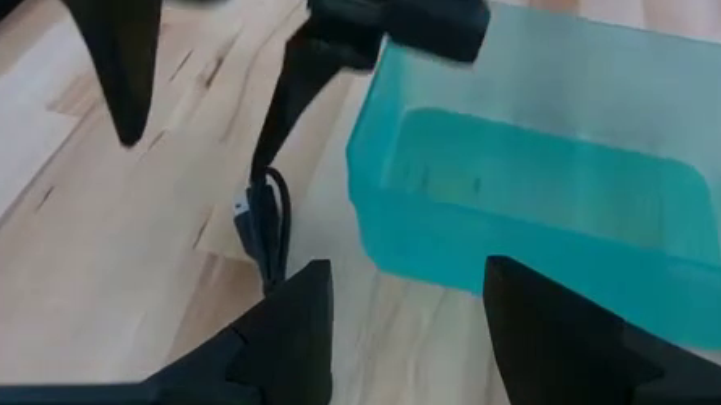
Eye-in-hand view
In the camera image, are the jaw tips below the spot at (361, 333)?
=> nope
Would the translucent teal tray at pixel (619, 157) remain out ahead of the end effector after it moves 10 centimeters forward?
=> yep
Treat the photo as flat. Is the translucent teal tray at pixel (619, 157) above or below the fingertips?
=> above
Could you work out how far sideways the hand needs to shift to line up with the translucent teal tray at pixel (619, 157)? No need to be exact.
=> 13 centimeters to the right
